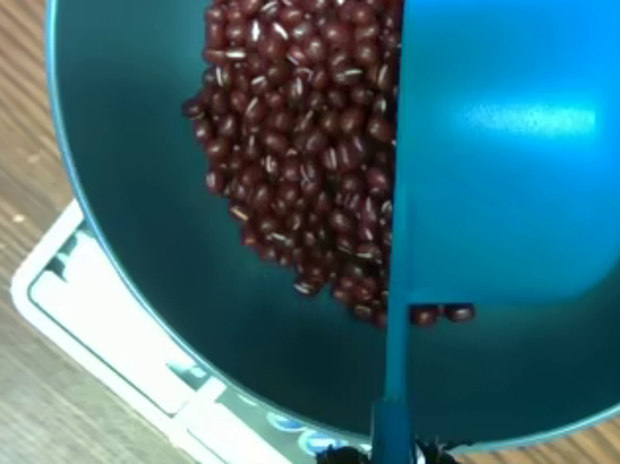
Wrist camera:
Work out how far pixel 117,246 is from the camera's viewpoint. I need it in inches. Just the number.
5.9
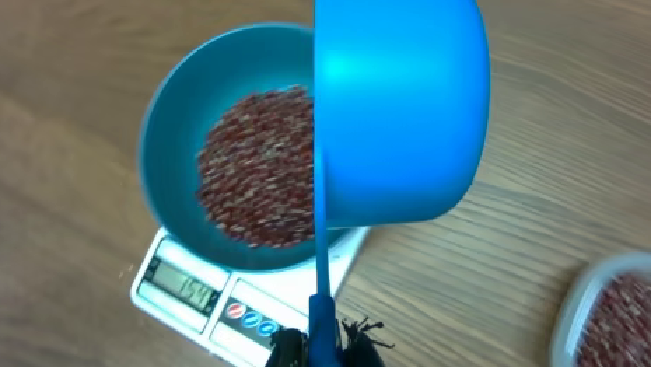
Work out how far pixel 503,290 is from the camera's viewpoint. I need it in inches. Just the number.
13.8
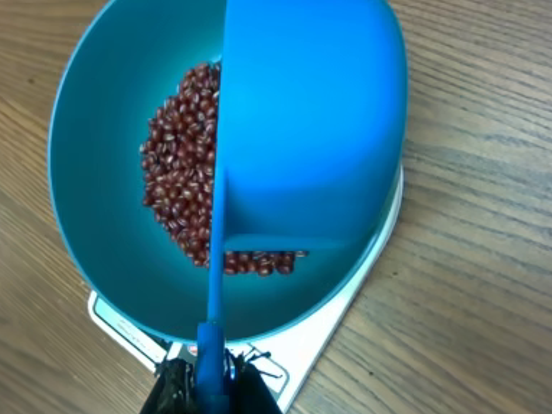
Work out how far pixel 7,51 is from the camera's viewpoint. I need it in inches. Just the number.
14.6
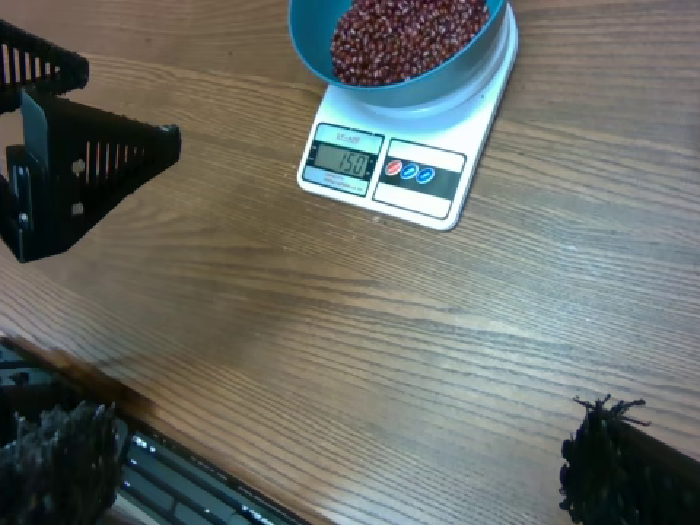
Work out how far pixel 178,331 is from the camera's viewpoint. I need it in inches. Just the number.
18.4
